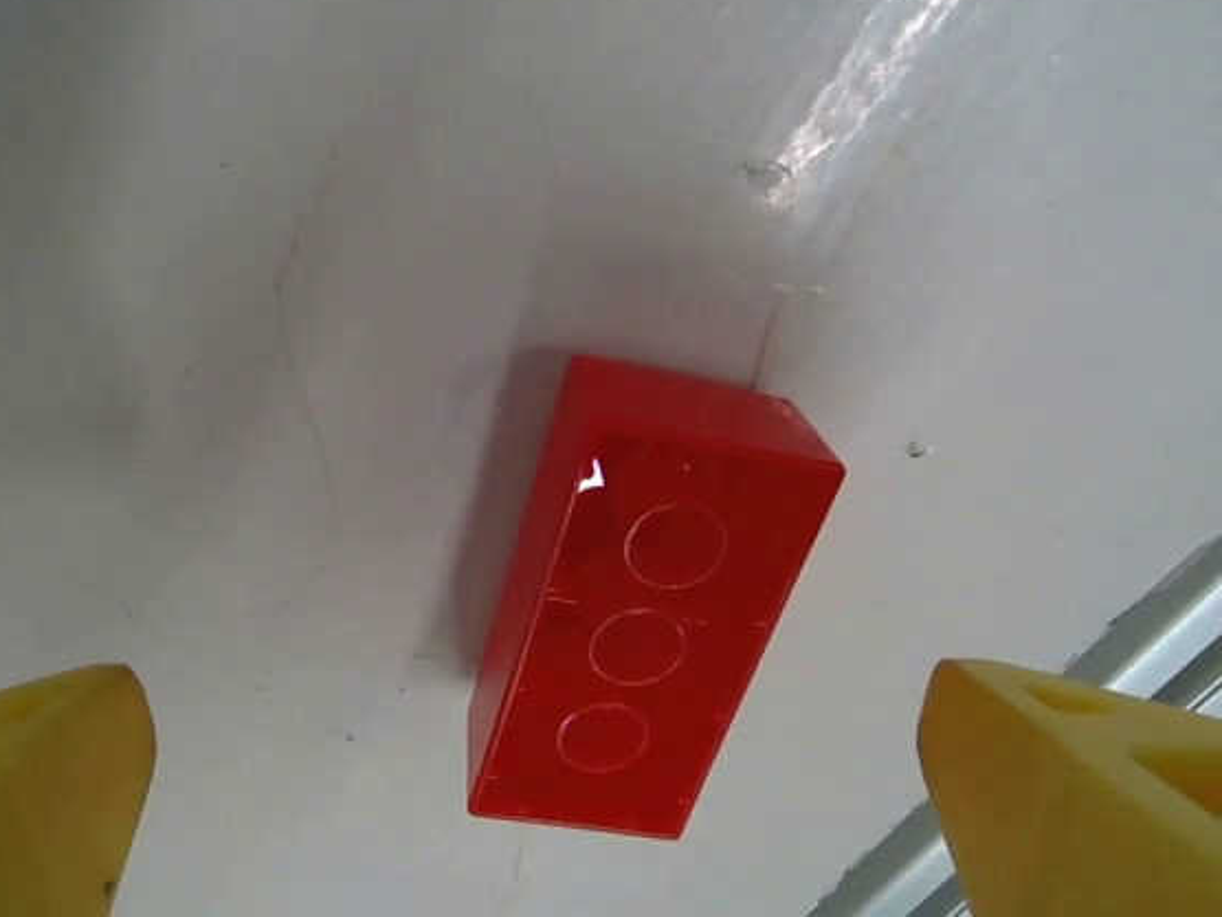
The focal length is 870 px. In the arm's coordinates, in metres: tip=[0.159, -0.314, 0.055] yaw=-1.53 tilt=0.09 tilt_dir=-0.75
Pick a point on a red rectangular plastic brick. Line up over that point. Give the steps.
Red rectangular plastic brick: pixel (651, 599)
Where the gripper would land: (524, 615)
Offset right in the image ≈ 0.016 m
Offset up in the image ≈ 0.001 m
Image right, in the arm's axes = (cos(yaw), sin(yaw)) = (cos(-1.53), sin(-1.53)) = (0.041, -0.999)
Image up, in the arm's axes = (-sin(yaw), cos(yaw)) = (0.999, 0.041)
Move = offset right · image right + offset up · image up = 0.016 · (0.041, -0.999) + 0.001 · (0.999, 0.041) = (0.002, -0.016) m
Goal = tip + move = (0.159, -0.314) + (0.002, -0.016) = (0.161, -0.330) m
Length of the move = √(0.002² + (-0.016)²) = 0.016 m
Already lined up (within 0.02 m)? 0.016 < 0.02, so yes
